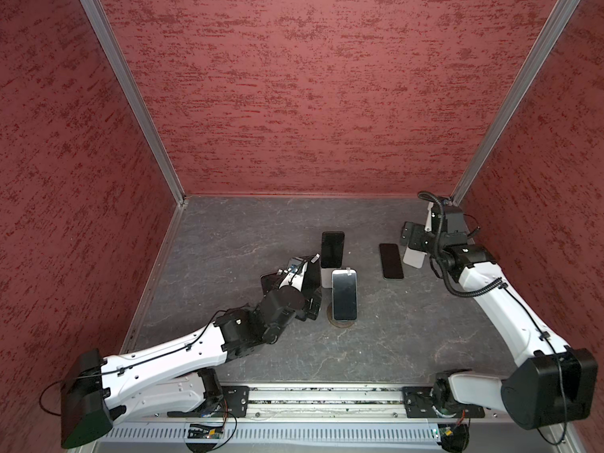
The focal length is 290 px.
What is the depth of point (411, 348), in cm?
85.2
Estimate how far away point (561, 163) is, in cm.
76.4
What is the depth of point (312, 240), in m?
1.106
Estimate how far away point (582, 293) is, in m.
0.705
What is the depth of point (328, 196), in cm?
126.6
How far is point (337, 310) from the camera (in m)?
0.852
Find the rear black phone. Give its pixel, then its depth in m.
(332, 248), 1.094 m
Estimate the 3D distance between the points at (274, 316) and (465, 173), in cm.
101.2
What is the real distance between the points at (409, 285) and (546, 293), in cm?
36.3
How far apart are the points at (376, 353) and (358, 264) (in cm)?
29.6
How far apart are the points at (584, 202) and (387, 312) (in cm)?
57.8
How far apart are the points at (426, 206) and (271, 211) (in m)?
0.652
